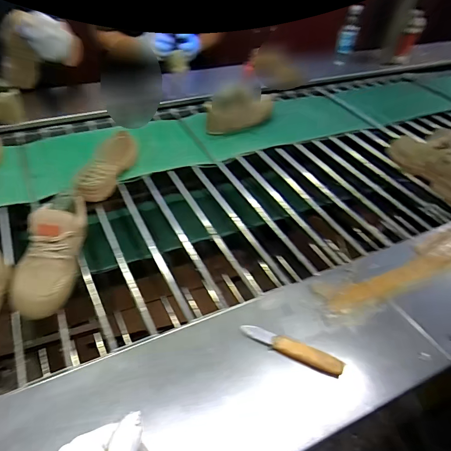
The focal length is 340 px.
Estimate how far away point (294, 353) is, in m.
0.53
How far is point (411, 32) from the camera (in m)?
1.46
